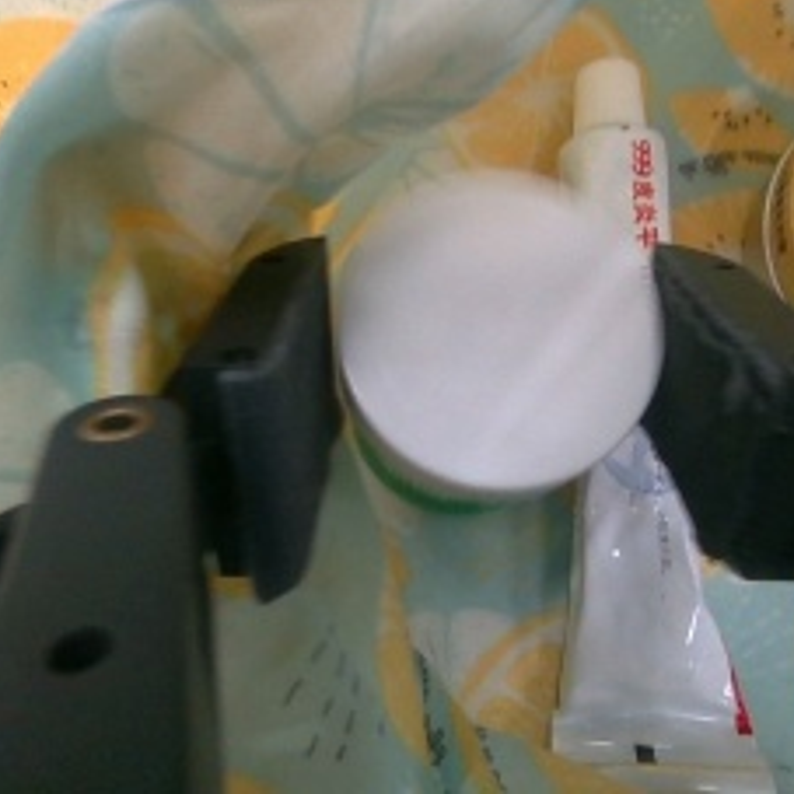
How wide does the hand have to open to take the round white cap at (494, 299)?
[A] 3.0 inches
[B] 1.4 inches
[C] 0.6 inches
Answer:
[B]
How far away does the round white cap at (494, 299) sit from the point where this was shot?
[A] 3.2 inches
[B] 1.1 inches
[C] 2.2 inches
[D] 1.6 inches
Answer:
[A]
